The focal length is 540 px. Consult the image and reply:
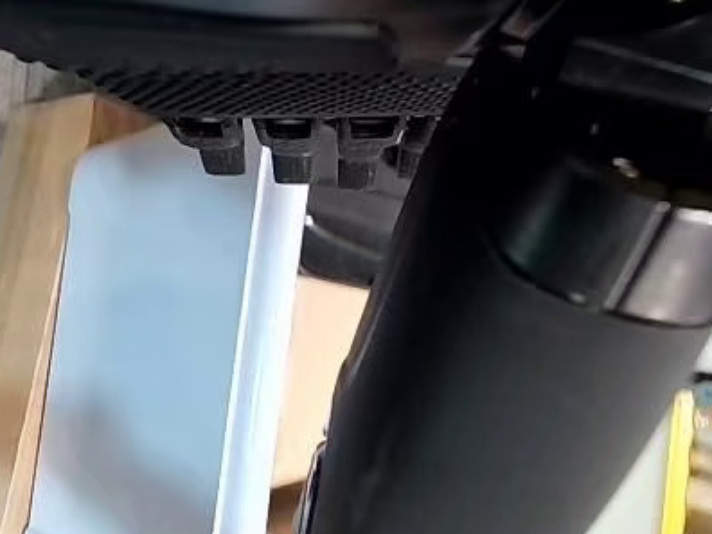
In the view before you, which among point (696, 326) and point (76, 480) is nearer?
point (696, 326)

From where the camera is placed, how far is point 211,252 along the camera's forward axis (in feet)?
1.241

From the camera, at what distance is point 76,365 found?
1.552ft

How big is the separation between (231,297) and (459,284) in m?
0.304

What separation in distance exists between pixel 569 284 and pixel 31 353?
1.824 feet

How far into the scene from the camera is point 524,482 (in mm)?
80

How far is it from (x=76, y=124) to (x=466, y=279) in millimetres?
555

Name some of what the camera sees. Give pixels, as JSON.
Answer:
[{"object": "box wall", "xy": [146, 382]}]

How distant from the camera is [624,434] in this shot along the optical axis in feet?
0.249

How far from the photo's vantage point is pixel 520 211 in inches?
2.48

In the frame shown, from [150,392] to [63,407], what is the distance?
0.415 feet

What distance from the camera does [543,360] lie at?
0.069m

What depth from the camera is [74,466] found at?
0.459 meters

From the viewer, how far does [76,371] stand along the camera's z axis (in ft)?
1.549

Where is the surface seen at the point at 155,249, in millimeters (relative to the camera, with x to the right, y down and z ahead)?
(-157, -15, 422)

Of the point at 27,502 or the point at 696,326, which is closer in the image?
the point at 696,326

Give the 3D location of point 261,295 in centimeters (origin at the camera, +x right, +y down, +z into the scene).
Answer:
(-5.9, 1.7, 34.2)

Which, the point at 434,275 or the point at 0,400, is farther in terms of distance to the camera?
the point at 0,400
